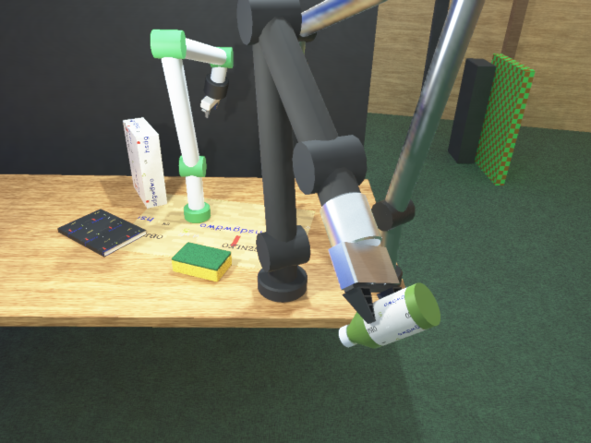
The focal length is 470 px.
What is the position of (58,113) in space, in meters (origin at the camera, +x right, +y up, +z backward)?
(-0.801, 0.364, -1.596)

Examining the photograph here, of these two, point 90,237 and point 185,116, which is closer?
point 185,116

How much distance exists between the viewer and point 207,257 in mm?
1065

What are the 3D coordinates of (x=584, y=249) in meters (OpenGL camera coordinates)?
(1.485, -0.144, -2.420)

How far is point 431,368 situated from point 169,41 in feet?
4.587

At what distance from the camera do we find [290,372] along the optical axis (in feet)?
5.516

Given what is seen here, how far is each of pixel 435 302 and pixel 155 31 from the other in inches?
28.99

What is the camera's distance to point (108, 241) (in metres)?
1.154

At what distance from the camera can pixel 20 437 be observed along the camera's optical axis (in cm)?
143.9

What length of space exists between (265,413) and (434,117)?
113.1 cm

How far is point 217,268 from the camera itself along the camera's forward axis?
1030 millimetres

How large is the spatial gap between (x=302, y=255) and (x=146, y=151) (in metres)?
0.561

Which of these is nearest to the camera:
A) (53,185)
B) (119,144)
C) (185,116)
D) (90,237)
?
(185,116)

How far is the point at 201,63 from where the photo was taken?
4.986 ft

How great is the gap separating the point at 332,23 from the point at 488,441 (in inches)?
51.52

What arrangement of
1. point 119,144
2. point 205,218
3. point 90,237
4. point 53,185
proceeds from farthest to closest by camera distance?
point 119,144 → point 53,185 → point 205,218 → point 90,237

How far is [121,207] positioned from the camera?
133.0cm

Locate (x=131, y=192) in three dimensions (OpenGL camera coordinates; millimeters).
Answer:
(-489, 87, -1409)

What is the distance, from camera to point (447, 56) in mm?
741

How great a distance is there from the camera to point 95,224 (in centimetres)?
121.9

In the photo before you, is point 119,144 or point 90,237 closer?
point 90,237

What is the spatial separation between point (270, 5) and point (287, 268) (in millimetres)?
494
